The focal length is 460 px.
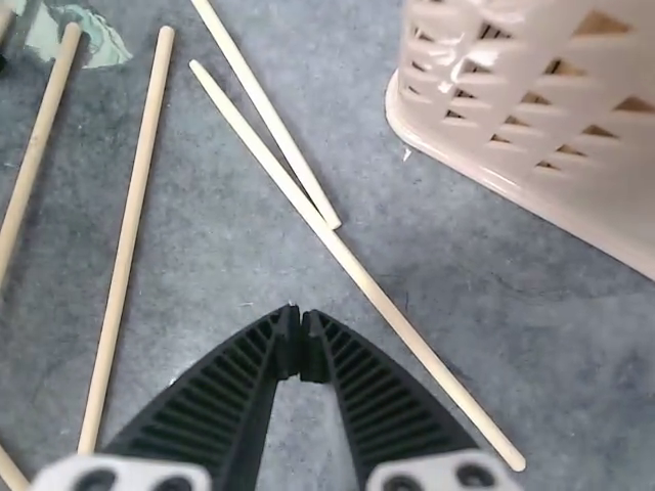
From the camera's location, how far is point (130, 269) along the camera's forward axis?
18.3 cm

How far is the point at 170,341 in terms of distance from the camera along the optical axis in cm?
17.9

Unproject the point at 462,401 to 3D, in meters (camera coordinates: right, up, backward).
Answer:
(0.044, -0.055, -0.164)

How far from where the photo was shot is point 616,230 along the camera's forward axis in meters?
0.154

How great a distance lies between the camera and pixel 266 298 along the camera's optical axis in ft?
0.582

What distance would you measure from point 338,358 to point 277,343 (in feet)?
0.053

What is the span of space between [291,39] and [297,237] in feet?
0.264

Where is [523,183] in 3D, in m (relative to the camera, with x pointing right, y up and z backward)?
(0.064, 0.022, -0.160)

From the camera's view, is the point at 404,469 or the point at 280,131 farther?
the point at 280,131

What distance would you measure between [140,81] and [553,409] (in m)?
0.203

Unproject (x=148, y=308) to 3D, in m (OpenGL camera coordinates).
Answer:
(-0.074, -0.024, -0.181)

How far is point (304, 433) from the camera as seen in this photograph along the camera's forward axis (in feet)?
0.564

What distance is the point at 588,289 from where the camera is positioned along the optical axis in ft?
0.549

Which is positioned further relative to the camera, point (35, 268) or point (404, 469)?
point (35, 268)

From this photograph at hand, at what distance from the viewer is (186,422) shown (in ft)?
0.285

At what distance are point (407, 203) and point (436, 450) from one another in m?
0.108

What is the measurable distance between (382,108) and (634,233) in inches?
3.84

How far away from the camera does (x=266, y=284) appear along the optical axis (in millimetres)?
178

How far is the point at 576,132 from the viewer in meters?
0.111

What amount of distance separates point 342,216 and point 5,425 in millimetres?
156
